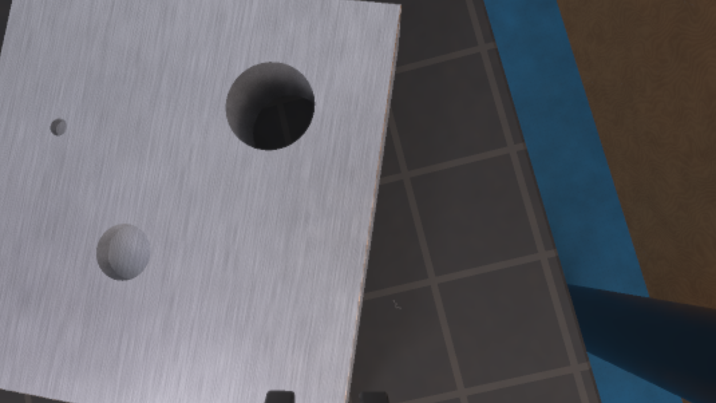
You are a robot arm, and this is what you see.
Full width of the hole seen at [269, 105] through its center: 1.6 inches
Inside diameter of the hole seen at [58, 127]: 0.3 inches
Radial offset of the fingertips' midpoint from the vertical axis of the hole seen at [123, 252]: 4.2 inches
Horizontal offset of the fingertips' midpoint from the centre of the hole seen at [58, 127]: 6.5 inches
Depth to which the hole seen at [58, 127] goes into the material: 0.2 inches
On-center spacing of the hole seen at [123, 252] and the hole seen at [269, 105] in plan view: 3.6 inches
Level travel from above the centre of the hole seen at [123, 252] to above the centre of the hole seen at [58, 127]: 2.6 inches
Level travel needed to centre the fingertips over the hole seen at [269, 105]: 4.4 inches
